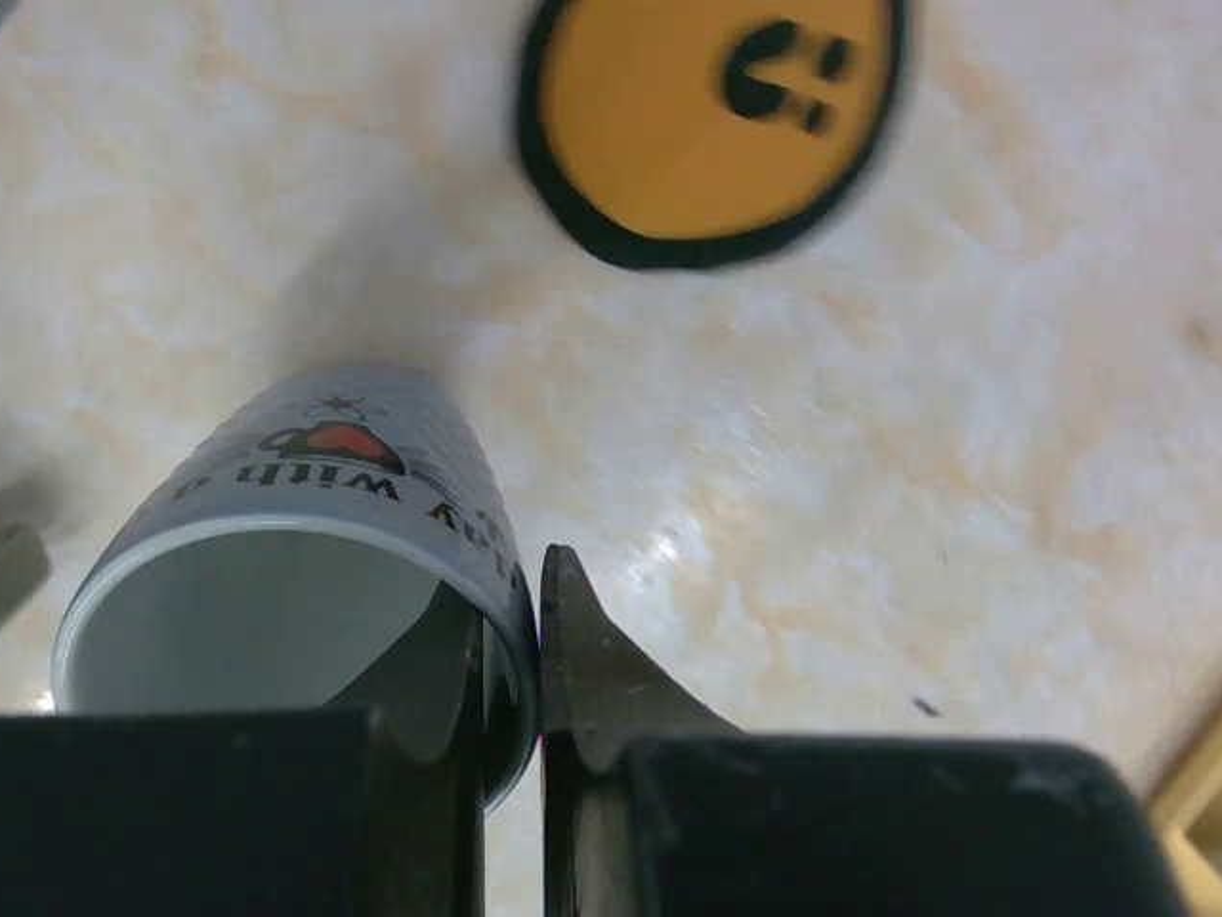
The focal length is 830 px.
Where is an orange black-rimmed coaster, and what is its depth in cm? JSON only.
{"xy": [707, 117], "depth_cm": 18.4}
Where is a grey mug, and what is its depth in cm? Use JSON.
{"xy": [325, 488], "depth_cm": 11.6}
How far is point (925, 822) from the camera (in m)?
0.033
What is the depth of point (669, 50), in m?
0.179
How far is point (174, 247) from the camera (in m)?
0.190
